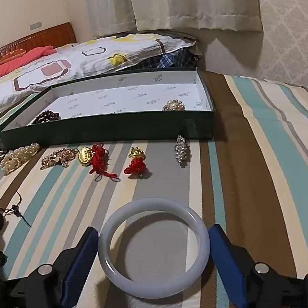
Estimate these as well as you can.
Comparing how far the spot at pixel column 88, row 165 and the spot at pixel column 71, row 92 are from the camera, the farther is the spot at pixel column 71, row 92.
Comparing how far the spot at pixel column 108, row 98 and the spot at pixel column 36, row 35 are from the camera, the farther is the spot at pixel column 36, row 35.
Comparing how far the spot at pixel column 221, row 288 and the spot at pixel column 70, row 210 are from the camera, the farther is the spot at pixel column 70, row 210.
